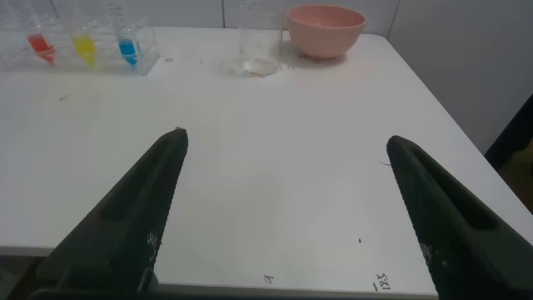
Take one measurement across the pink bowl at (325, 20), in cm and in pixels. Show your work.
True span ~ 12.6 cm
Opposite edges: (289, 32), (361, 32)
Span in the image = 361 - 289 = 72 px
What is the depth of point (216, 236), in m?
0.241
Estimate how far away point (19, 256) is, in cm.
22.9
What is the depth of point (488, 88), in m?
0.723
